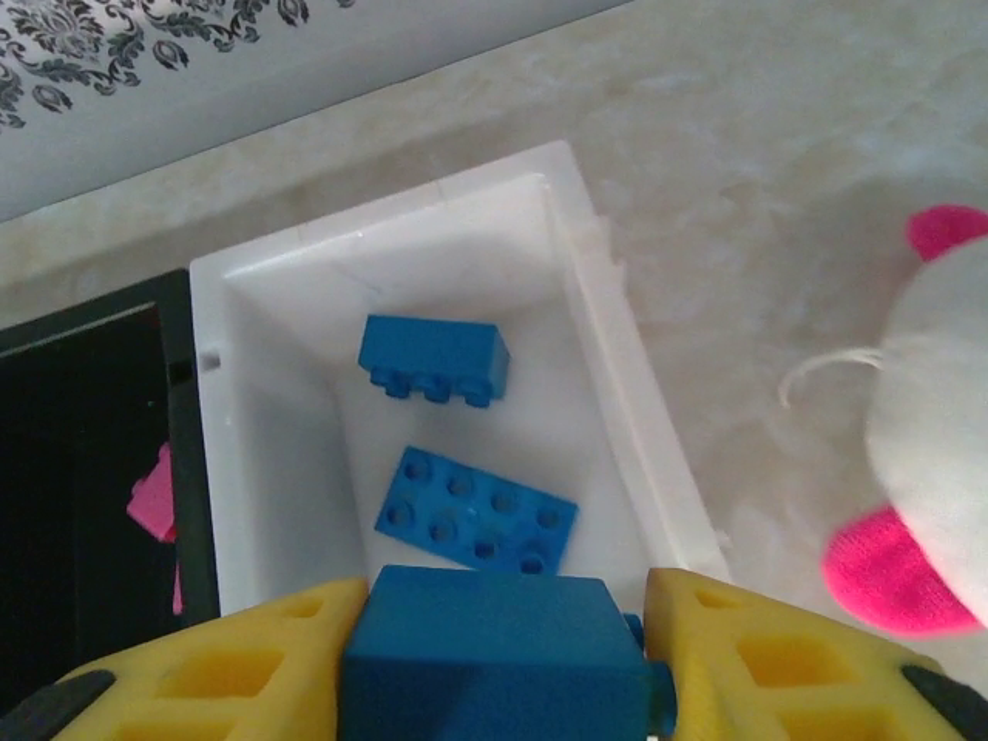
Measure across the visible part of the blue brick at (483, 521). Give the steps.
Actual span ≈ 6.2 cm
Edges: (389, 488), (564, 550)
Apparent span = √((564 − 389)² + (550 − 488)²) = 186 px
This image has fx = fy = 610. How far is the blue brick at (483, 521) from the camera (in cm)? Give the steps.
Depth = focal length × actual span / apparent span = 610 × 6.2 / 186 = 20.3 cm
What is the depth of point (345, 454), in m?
0.23
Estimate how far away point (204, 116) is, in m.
0.30
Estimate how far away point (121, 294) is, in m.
0.19
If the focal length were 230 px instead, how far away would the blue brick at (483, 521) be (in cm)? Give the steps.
Depth = focal length × actual span / apparent span = 230 × 6.2 / 186 = 7.7 cm
